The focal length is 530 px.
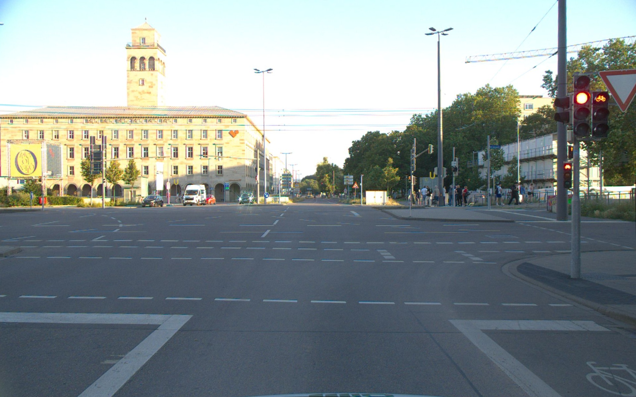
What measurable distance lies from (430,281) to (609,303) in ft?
9.85

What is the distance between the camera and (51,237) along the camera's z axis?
17.7 meters

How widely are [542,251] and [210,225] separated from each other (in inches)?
543

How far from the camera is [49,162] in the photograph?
74656 millimetres

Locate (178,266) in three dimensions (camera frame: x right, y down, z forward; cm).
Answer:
(-299, 140, 1102)

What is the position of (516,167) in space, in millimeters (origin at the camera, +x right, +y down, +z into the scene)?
(25676, -3526, 70980)

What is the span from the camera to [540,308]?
24.4 feet

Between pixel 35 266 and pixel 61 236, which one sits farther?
pixel 61 236

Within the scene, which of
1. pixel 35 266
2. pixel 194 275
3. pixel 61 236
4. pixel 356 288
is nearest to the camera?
pixel 356 288

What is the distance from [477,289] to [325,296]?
262 centimetres

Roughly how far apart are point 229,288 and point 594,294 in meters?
5.71

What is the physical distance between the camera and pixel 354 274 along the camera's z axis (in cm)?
1031

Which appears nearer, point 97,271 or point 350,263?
point 97,271

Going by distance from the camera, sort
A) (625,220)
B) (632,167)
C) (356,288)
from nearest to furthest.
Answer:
(356,288)
(625,220)
(632,167)

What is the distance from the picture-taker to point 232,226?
22172mm

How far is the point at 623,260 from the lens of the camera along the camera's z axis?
1223 centimetres

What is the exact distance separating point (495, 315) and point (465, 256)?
627 cm

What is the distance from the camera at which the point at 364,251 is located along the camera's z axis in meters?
14.1

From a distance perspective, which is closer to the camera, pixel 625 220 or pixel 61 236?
pixel 61 236

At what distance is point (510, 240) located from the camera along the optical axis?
1663 cm

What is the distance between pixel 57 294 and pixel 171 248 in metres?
6.41

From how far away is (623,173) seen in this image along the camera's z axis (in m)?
79.6

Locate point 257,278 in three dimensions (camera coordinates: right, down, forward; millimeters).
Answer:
(-1185, 1434, 9626)
